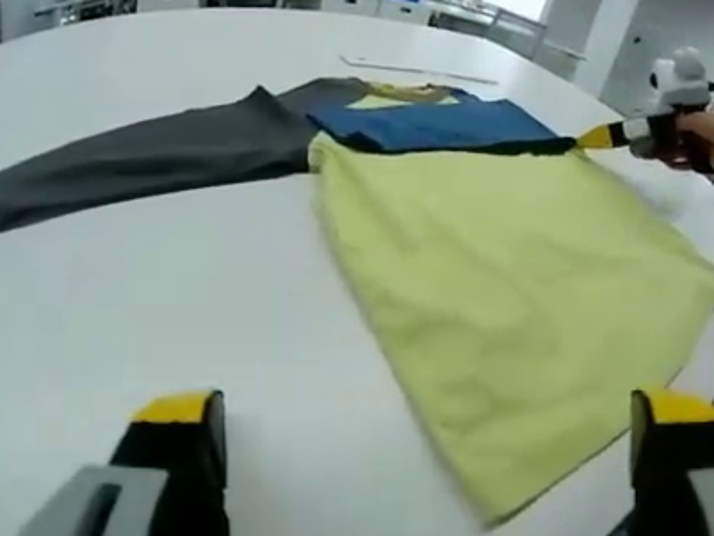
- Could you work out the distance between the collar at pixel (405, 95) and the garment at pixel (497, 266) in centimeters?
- ~28.8cm
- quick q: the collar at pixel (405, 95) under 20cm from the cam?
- nope
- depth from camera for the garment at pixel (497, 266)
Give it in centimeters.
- ~21.8cm
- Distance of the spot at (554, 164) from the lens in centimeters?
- ~35.6cm
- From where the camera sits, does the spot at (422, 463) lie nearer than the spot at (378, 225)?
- yep
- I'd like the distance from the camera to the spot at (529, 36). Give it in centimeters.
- ~227.7cm
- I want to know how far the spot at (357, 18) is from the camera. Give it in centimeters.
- ~90.3cm
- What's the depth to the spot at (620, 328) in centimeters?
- ~19.3cm
